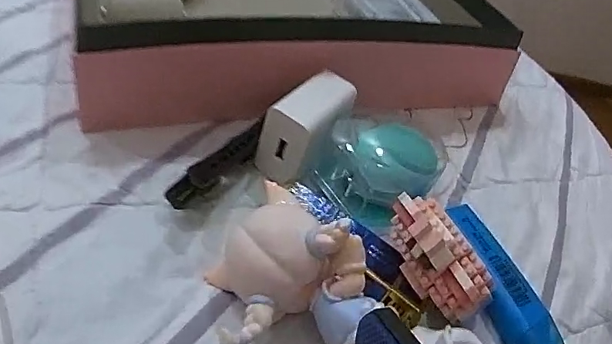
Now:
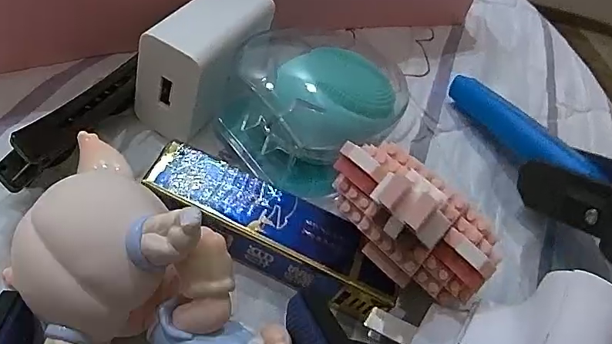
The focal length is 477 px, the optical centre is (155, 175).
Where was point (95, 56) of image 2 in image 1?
[222, 120]
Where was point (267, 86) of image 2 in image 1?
[349, 149]
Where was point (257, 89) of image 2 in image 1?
[343, 150]
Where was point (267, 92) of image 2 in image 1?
[350, 152]
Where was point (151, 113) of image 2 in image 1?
[267, 164]
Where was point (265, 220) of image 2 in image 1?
hidden
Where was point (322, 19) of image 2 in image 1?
[387, 101]
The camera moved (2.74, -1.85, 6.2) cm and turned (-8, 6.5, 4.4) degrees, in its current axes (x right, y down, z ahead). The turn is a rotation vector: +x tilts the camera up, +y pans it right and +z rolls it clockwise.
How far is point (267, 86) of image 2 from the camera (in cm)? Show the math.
Match in image 1: (349, 149)
Lens distortion: too large to triangulate
Estimated depth ≈ 14.2 cm
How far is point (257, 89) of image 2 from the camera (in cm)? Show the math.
Match in image 1: (343, 150)
Lens distortion: too large to triangulate
Estimated depth ≈ 14.3 cm
